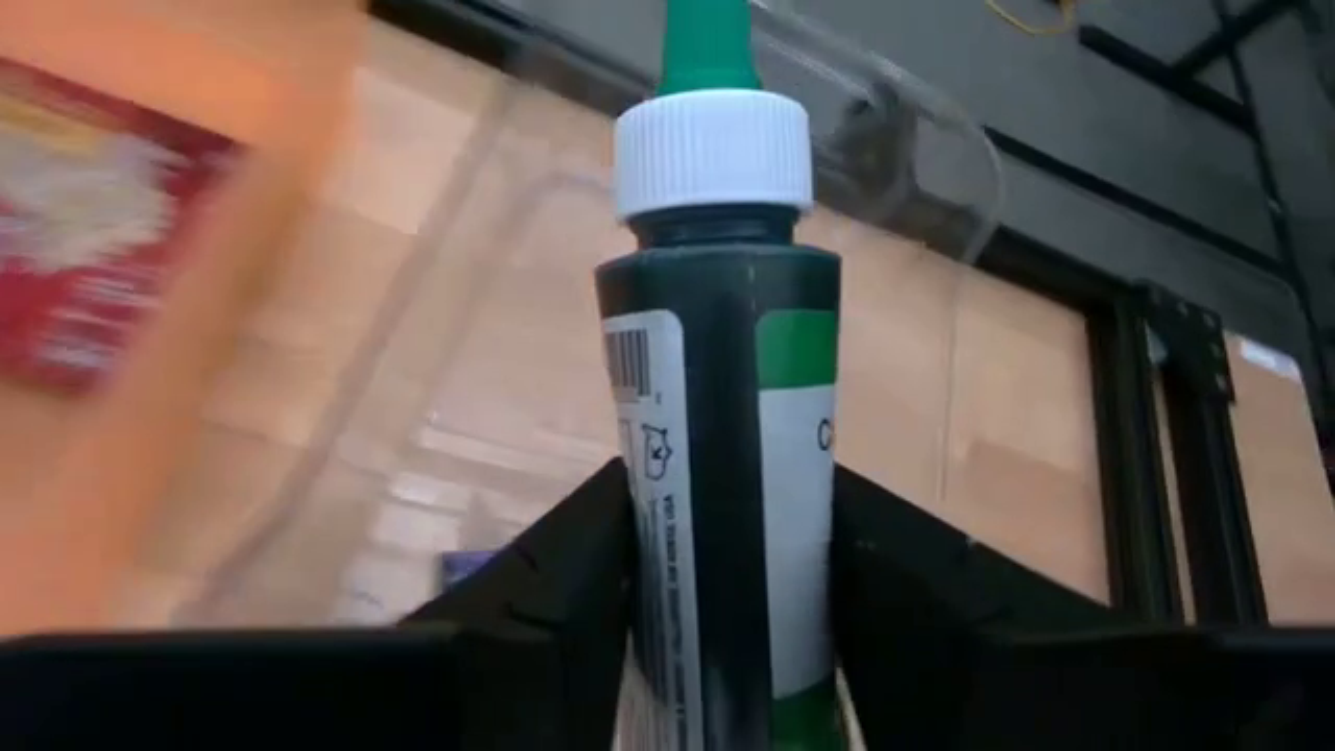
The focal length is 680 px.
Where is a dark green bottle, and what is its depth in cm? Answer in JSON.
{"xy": [720, 376], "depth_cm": 7.6}
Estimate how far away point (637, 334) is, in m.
0.08
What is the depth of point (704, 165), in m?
0.08
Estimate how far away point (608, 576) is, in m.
0.07
